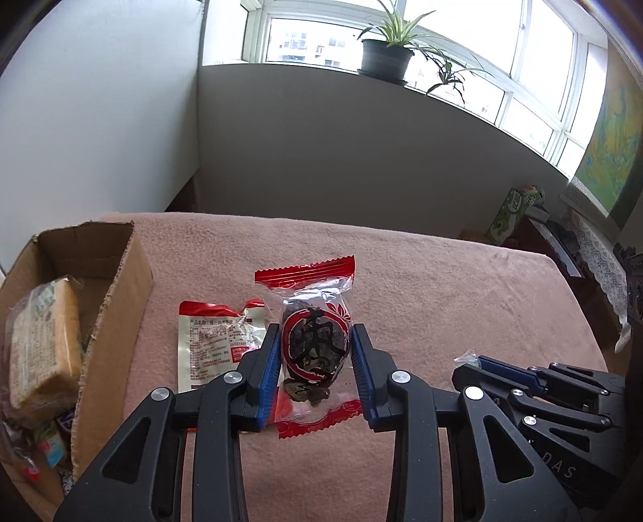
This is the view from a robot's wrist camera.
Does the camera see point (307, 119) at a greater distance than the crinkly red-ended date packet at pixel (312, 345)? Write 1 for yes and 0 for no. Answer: 1
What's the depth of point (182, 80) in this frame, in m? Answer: 0.391 m
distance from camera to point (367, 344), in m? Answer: 0.100 m
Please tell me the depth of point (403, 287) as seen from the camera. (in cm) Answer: 24.5 cm
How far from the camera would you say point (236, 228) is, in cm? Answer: 26.7 cm
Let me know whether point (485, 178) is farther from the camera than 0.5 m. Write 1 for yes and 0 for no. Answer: 1
